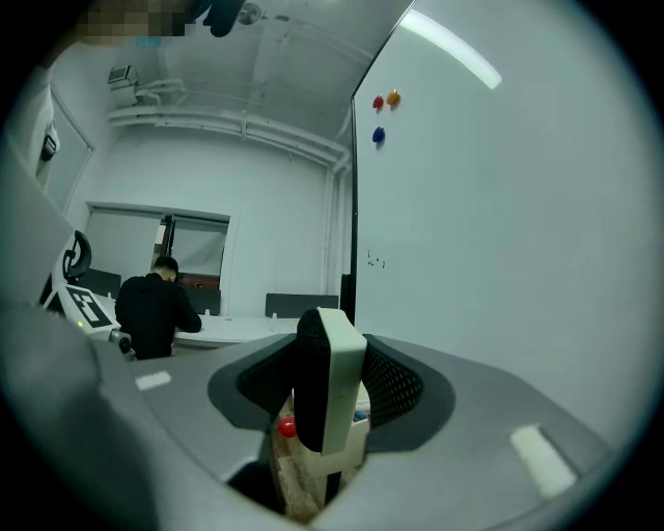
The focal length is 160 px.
- estimated depth of the spot at pixel (x=229, y=164) (inches): 58
- the spot at pixel (x=441, y=254) range from camera (inches): 5
- farther from lens, the spot at pixel (x=247, y=206) or the eraser at (x=327, y=385): spot at pixel (x=247, y=206)
- distance to the spot at pixel (x=271, y=141) minus distance to the spot at pixel (x=449, y=138) (inches): 56
- the spot at pixel (x=404, y=249)-the spot at pixel (x=188, y=212) closer to camera: spot at pixel (x=404, y=249)
- line length the spot at pixel (x=441, y=254) to the eraser at (x=327, y=385) (inches): 5
